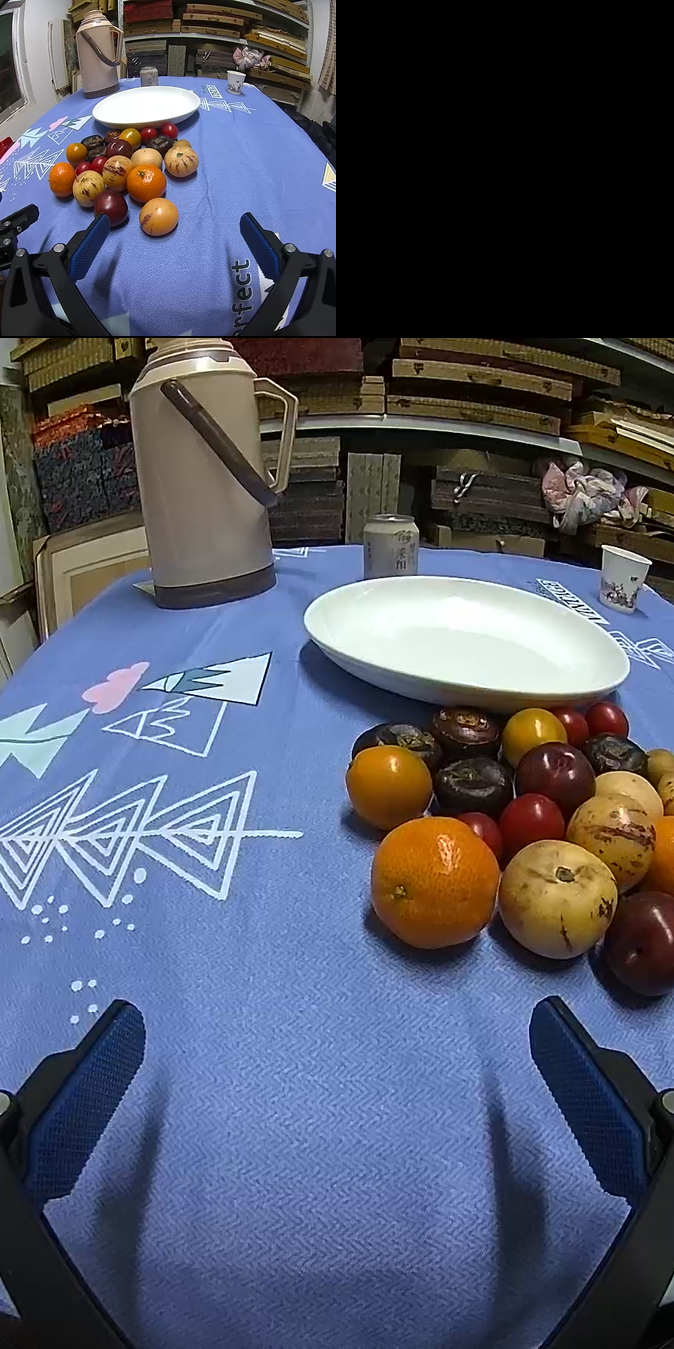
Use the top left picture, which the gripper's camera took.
distance from the dark plum located at (111, 207) to point (202, 274) - 4 inches
the dark plum located at (111, 207) depth value - 6 inches
closer: point (95, 283) or point (55, 154) - point (95, 283)
camera-to-point (288, 165) distance - 9 inches
camera distance point (222, 61) minus point (180, 250) - 40 inches
farther target (point (252, 191), point (202, 274)) - point (252, 191)
